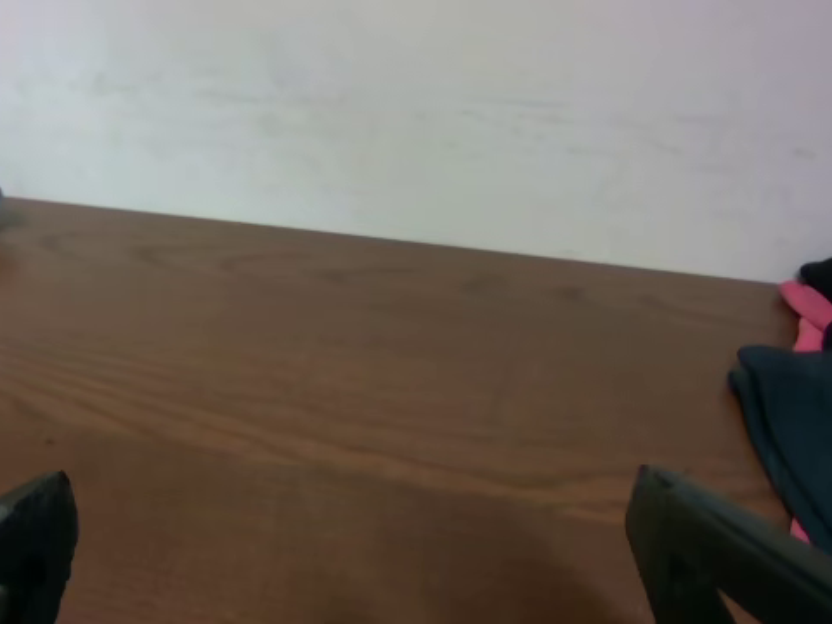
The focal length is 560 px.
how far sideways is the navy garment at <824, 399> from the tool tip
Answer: right by 31 cm
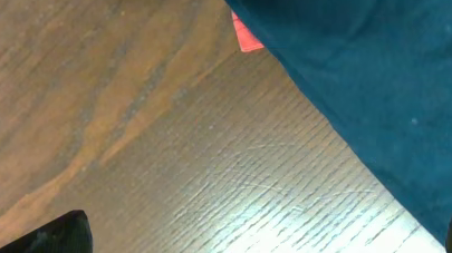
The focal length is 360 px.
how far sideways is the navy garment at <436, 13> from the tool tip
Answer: right by 9 cm
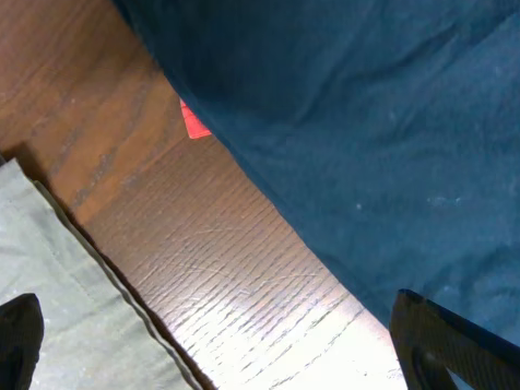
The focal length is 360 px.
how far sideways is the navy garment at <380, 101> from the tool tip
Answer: right by 10 cm
